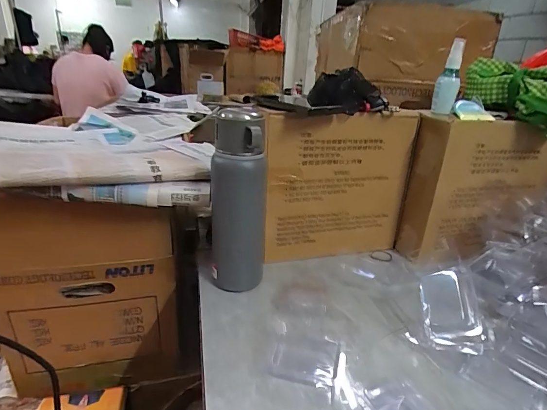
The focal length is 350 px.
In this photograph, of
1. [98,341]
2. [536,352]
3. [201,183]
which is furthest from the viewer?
[98,341]

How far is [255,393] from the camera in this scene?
381mm

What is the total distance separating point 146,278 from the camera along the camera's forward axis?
26.60 inches

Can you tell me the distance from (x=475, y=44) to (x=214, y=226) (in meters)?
0.692

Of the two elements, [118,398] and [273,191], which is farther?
[118,398]

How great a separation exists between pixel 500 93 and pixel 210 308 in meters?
0.626

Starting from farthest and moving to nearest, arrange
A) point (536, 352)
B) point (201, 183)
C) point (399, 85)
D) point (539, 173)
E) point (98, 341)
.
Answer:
point (399, 85) > point (98, 341) > point (539, 173) > point (201, 183) > point (536, 352)

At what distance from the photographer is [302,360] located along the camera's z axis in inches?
16.70

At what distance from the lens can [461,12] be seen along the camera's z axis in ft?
2.352

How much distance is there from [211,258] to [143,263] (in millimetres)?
146

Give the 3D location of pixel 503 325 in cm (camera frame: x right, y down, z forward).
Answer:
(29.2, 15.3, 42.5)

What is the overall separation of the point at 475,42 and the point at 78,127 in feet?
3.152

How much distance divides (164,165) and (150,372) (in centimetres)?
49.6

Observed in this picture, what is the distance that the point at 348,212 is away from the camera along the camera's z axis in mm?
649

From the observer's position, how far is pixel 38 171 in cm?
47.4

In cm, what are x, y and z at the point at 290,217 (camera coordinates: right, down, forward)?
(3.0, 2.2, 61.7)

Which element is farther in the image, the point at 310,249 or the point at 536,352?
the point at 310,249

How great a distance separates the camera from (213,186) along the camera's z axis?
0.542 meters

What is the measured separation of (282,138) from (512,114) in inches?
16.16

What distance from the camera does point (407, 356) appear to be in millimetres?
439

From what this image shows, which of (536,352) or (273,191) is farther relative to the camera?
(273,191)

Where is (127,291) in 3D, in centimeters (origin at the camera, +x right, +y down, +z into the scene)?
(-28.1, 16.7, 67.9)

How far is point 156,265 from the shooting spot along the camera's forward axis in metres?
0.672
